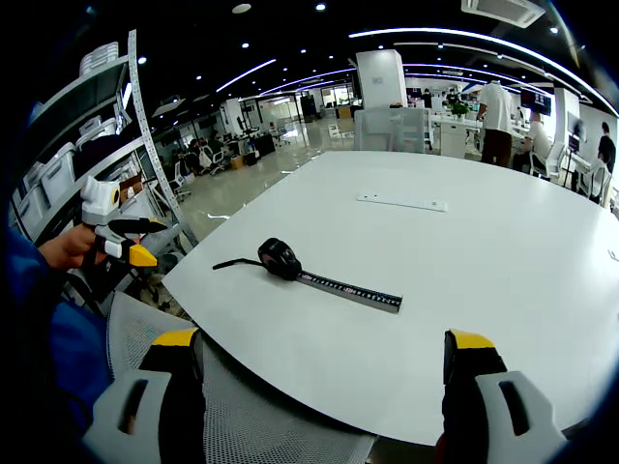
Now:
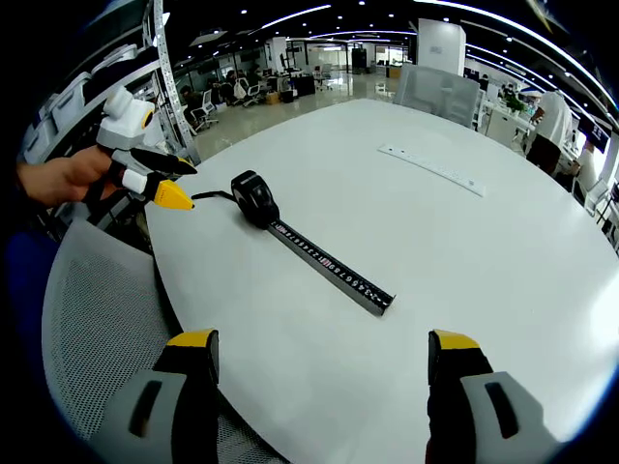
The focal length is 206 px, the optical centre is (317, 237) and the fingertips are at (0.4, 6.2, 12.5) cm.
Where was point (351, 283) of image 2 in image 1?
[371, 298]
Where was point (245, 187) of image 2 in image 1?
[274, 251]
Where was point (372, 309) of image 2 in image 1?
[390, 310]
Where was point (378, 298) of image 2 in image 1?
[392, 301]
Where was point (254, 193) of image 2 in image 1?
[284, 255]
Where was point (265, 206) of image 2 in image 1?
[291, 263]
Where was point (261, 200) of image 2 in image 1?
[288, 259]
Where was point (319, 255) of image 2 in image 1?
[343, 287]
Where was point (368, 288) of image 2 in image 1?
[383, 297]
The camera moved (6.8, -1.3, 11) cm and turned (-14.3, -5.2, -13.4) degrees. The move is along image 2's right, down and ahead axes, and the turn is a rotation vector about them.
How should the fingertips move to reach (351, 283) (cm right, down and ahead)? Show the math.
In image 1: (371, 298)
Lens distortion: small
Without the rotation = (371, 298) rotated by (14.3, 5.2, 13.4) degrees = (379, 259)
Disparity in x = 379 - 351 = 28 px
Pixels from centre = 379 - 317 = 62 px
Depth = (focal length × move right - pixels from centre × move ahead) / disparity = (206 × 6.8 - 62 × 11) / 28 = (1400.8 - 682) / 28 = 718.8 / 28 = 25.7 cm
Right of the camera ≈ 4.4 cm
Down from the camera ≈ 5.9 cm
From the fingertips = (right, down, depth) - fingertips = (4.4, 5.9, 25.7) - (0.4, 6.2, 12.5) = (4.0, -0.3, 13.2) cm
Would closing now pinch that exact spot? no
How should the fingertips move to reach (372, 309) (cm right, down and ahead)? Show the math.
In image 1: (390, 310)
Lens distortion: too large to triangulate
Estimated depth ≈ 23.6 cm
Right of the camera ≈ 6.8 cm
Down from the camera ≈ 8.9 cm
From the fingertips = (right, down, depth) - fingertips = (6.8, 8.9, 23.6) - (0.4, 6.2, 12.5) = (6.4, 2.7, 11.1) cm
Would closing now pinch that exact spot? no
